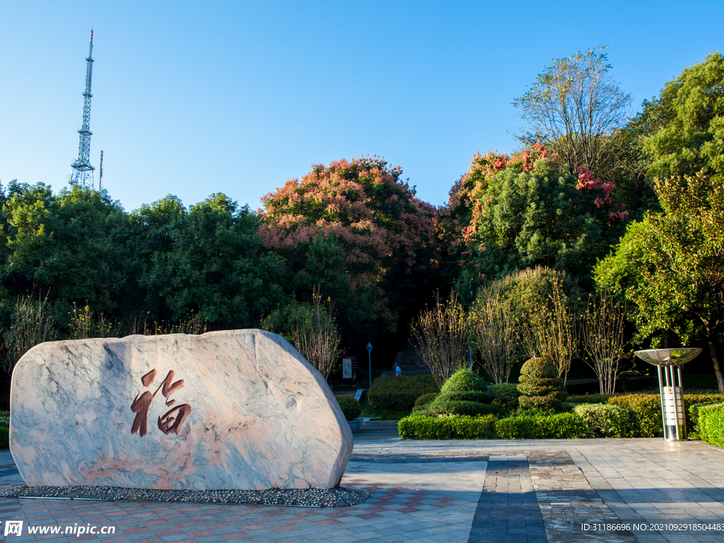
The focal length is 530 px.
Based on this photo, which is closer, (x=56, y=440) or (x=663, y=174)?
(x=56, y=440)

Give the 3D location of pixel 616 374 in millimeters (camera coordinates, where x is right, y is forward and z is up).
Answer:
(8122, 16948, -3301)

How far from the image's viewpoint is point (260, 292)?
847 inches

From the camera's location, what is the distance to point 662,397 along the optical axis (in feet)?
38.2

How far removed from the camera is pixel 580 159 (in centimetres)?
2533

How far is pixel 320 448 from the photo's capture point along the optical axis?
21.0 ft

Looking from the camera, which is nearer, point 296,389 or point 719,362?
point 296,389

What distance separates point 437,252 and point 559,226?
8.71 m

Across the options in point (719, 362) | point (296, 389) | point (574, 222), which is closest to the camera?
point (296, 389)

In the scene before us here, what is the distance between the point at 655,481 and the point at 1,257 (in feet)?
67.8

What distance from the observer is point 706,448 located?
10.2 metres

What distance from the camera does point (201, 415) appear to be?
682 centimetres

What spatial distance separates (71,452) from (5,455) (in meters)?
6.41

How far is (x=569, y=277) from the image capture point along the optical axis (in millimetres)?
20525

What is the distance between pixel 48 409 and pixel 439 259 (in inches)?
950

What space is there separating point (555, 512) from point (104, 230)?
21.1 meters

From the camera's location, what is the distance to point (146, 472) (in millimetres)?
6909

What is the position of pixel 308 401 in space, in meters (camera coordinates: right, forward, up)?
(-0.66, 6.49, -1.60)

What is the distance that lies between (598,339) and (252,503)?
13.5 m

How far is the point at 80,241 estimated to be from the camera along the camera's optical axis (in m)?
20.2

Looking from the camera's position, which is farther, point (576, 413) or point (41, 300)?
point (41, 300)

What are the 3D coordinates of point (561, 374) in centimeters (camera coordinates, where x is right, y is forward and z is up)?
(645, 1714, -334)

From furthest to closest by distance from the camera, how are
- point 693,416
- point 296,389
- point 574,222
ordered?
point 574,222 → point 693,416 → point 296,389
